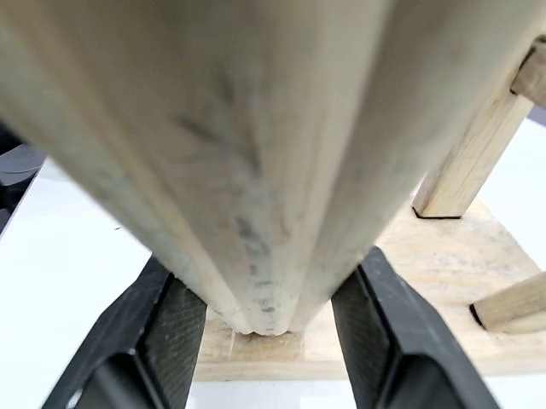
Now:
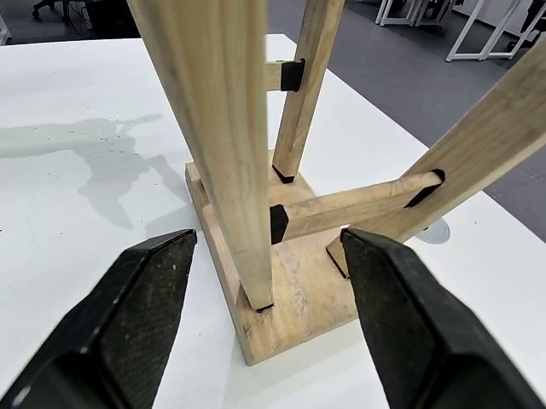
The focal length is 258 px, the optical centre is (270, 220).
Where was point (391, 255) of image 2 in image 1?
on the gripper
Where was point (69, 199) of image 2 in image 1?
hidden
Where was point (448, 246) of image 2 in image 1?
out of view
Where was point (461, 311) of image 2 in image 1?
on the gripper
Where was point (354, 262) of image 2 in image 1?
on the gripper
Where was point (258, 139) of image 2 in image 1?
moved
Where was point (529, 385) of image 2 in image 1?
on the gripper
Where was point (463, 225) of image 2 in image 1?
out of view
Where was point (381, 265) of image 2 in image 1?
on the gripper
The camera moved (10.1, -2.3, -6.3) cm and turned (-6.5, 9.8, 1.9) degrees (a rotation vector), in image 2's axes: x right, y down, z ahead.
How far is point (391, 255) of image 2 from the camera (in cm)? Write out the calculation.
In image 1: it moves with the camera, so can't triangulate
Depth ≈ 7.0 cm
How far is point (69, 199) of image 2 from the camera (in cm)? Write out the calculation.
In image 1: hidden, so can't triangulate
Depth ≈ 29.4 cm
